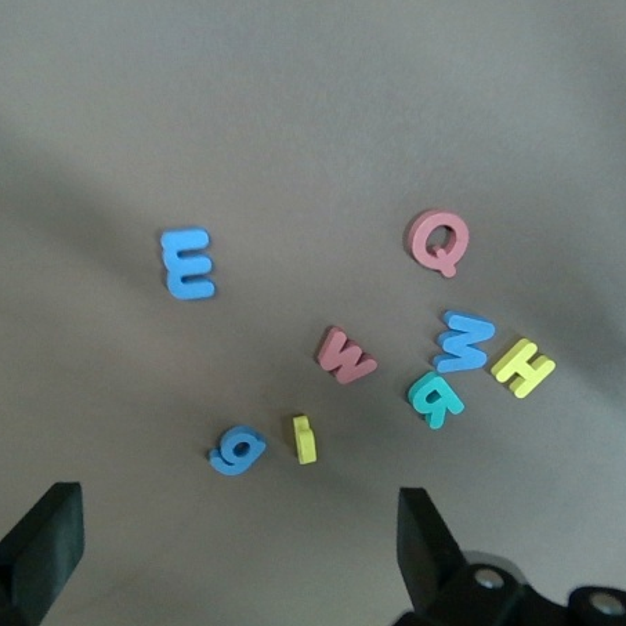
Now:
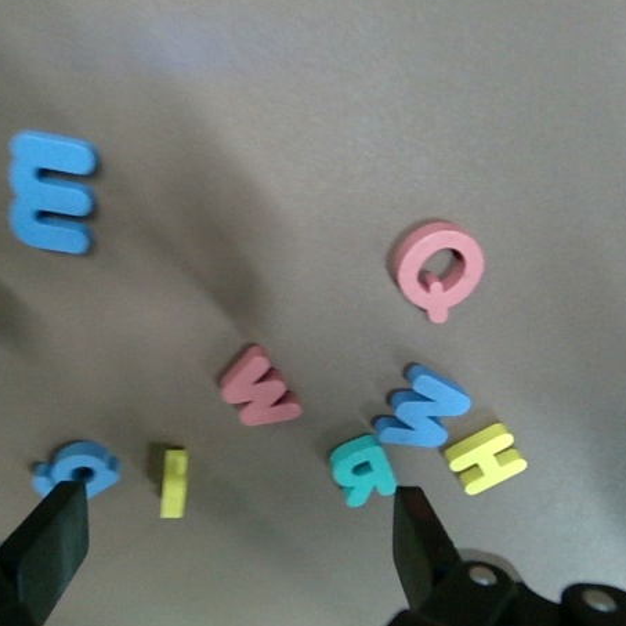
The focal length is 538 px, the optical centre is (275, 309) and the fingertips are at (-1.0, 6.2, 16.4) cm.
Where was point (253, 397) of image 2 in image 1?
[341, 362]
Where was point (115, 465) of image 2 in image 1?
[260, 437]
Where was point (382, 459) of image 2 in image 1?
[445, 386]
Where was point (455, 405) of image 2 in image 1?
[484, 332]
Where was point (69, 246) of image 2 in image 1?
[204, 293]
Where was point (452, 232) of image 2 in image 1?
[439, 214]
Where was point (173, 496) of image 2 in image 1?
[306, 444]
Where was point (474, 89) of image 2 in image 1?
[424, 124]
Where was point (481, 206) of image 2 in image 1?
[453, 192]
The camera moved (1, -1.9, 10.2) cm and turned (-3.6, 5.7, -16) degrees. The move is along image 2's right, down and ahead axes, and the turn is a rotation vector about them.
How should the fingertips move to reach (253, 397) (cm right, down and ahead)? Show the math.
In image 1: (341, 362)
Lens distortion: small
With the camera's turn undone = (341, 362) rotated by (3.6, -5.7, 16) degrees = (275, 337)
Disparity in y = 337 - 397 = -60 px
Pixels from centre = 337 - 309 = 28 px
Depth = (focal length * move down - pixels from centre * move ahead) / disparity = (538 * (-1.9) - 28 * 10.2) / (-60) = (-1022.2 - 285.6) / (-60) = -1307.8 / (-60) = 21.8 cm
Right of the camera = (x - centre x) * depth / focal length = (253 - 275) * 21.8 / 538 = -0.9 cm
Down from the camera = (y - centre y) * depth / focal length = (397 - 309) * 21.8 / 538 = 3.6 cm
From the fingertips = (right, down, depth) - fingertips = (-0.9, 3.6, 21.8) - (-1.0, 6.2, 16.4) = (0.1, -2.6, 5.4) cm
If I closed now, would that point be between the fingertips? no
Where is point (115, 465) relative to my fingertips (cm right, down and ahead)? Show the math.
In image 1: (260, 437)
Lens distortion: small
With the camera's turn undone = (260, 437) rotated by (3.6, -5.7, 16) degrees = (177, 387)
Disparity in y = 387 - 465 = -78 px
Pixels from centre = 387 - 309 = 78 px
Depth = (focal length * move down - pixels from centre * move ahead) / disparity = (538 * (-1.9) - 78 * 10.2) / (-78) = (-1022.2 - 795.6) / (-78) = -1817.8 / (-78) = 23.3 cm
Right of the camera = (x - centre x) * depth / focal length = (115 - 275) * 23.3 / 538 = -6.9 cm
Down from the camera = (y - centre y) * depth / focal length = (465 - 309) * 23.3 / 538 = 6.8 cm
From the fingertips = (right, down, depth) - fingertips = (-6.9, 6.8, 23.3) - (-1.0, 6.2, 16.4) = (-5.9, 0.6, 6.9) cm
If I closed now, would that point be between the fingertips? no
